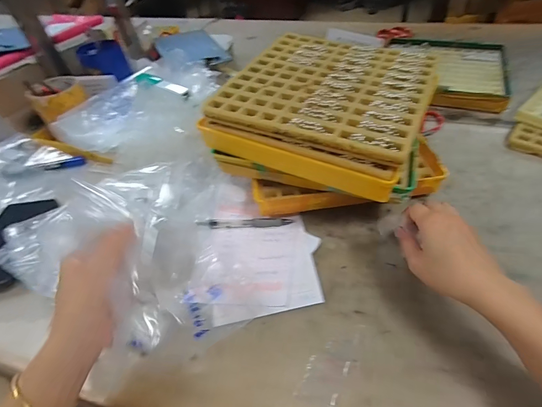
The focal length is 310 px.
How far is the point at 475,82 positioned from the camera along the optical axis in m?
0.608

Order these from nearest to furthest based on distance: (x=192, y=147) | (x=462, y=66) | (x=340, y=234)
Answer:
(x=340, y=234), (x=192, y=147), (x=462, y=66)

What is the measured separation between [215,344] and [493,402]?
269mm

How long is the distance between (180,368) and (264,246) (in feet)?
0.549

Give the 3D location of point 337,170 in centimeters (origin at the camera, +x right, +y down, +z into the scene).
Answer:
(7.9, -3.9, 36.3)

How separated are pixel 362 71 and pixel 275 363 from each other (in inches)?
15.52

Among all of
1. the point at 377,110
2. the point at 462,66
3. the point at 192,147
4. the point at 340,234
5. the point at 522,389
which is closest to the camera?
the point at 522,389

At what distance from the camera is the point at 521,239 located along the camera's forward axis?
0.382m

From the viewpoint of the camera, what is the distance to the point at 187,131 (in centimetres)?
55.8

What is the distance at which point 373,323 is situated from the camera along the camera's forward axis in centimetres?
33.5

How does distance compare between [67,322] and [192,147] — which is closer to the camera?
[67,322]

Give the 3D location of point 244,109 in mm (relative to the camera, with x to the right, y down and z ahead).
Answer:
(-32, -119, 398)

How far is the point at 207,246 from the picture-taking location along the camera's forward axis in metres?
0.427

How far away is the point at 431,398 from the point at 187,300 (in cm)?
27.4

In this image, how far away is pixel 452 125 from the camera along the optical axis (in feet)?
1.860

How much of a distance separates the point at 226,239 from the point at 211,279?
64 mm

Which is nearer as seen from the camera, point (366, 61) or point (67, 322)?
point (67, 322)

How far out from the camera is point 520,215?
0.406 metres

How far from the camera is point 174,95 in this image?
582 mm

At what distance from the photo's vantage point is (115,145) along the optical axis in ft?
1.669

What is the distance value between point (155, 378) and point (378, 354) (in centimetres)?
22.7

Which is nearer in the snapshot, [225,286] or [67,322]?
[67,322]

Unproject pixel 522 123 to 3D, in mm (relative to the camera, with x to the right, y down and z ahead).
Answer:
(442, -141, 524)
